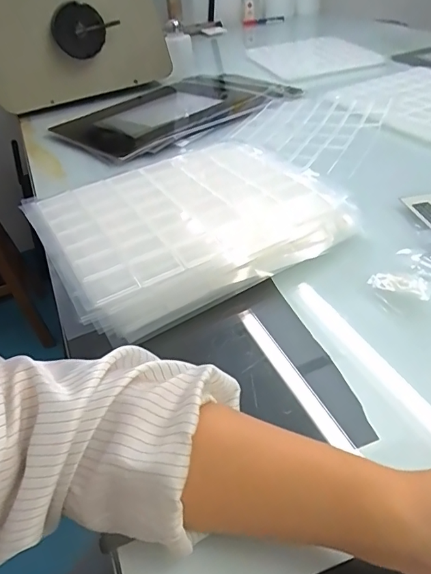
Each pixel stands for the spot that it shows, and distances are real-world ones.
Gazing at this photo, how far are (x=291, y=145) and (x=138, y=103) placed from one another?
414mm

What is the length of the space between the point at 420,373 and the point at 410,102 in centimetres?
51.2

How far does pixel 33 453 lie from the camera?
0.778 ft

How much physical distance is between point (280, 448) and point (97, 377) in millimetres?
108

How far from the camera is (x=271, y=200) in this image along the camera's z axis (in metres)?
0.484

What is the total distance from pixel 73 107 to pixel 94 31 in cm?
23.0

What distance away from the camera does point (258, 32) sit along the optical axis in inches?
61.93

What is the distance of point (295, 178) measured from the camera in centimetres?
51.0

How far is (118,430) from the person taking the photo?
9.58 inches

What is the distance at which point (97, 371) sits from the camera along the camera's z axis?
260 mm

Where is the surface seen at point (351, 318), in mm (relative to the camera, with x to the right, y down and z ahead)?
(133, 31, 449)

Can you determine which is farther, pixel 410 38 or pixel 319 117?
pixel 410 38

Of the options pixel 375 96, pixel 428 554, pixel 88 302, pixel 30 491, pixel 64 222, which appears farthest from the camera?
pixel 375 96

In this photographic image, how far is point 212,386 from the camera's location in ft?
0.919

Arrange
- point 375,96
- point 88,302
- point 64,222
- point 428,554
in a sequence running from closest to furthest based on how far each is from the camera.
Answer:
point 428,554, point 88,302, point 64,222, point 375,96

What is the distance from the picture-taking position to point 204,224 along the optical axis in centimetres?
46.2

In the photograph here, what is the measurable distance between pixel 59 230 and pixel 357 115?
527 mm

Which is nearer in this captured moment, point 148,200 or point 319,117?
point 148,200

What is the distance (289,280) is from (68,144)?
59.5cm

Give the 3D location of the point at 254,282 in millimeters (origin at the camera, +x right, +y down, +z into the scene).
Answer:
(36, -5, 426)

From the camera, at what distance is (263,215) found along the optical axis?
1.523ft

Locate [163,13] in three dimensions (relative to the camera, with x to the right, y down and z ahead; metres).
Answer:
(-0.154, -0.811, 1.365)
